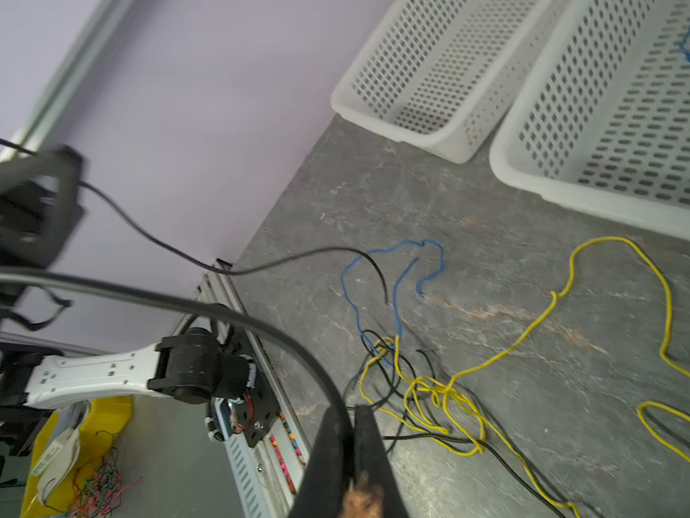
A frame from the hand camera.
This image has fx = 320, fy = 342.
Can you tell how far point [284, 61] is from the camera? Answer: It's about 64.7 centimetres away.
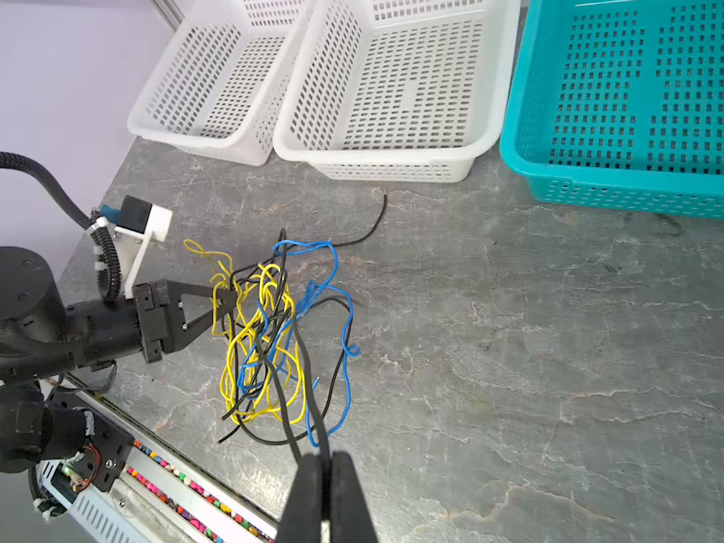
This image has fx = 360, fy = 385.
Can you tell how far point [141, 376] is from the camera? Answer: It's about 51.1 centimetres away.
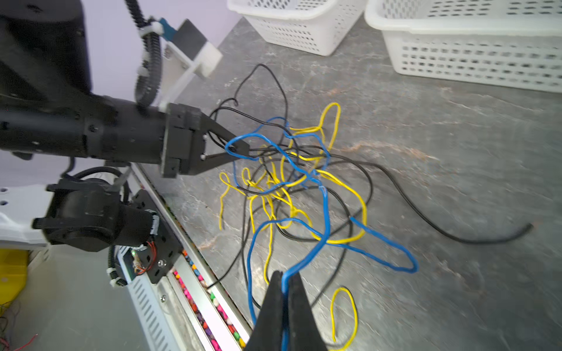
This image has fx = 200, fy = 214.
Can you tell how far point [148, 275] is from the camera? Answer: It's about 33.8 centimetres away.
